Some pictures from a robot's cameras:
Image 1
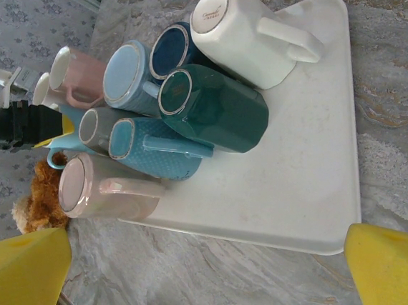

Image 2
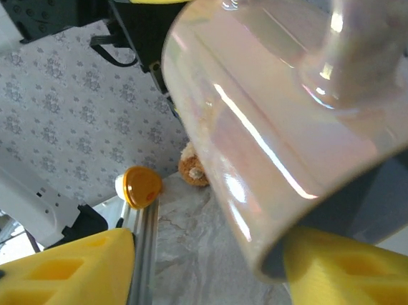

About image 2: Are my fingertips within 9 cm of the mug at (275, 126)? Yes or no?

Yes.

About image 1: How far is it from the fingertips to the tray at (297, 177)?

Around 21.7 cm, I'd say.

